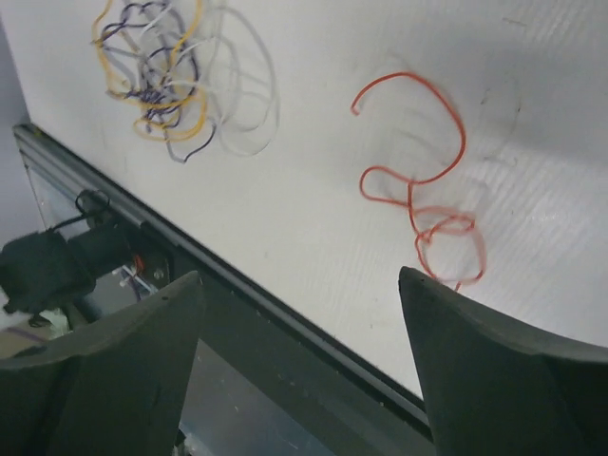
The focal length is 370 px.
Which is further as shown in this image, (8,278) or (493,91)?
(8,278)

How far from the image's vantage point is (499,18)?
0.171 metres

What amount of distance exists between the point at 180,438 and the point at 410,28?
0.851 meters

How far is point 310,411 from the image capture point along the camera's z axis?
41.3 centimetres

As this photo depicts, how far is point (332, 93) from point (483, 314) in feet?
0.604

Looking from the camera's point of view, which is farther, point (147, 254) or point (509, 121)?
point (147, 254)

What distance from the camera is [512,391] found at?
0.070m

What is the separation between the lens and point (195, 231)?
0.408 meters

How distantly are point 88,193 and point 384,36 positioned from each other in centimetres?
47.4

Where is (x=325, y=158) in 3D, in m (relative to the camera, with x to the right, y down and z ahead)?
(0.014, -0.053, 0.263)

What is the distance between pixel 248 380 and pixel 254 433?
0.122 m

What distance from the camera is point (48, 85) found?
475 mm

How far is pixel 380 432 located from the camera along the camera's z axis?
1.159ft

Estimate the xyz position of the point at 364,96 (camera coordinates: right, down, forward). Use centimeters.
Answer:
(3.6, -8.4, 22.6)

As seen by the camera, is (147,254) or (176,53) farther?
(147,254)

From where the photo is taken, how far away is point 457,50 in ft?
0.613

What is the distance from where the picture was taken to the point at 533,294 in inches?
8.46
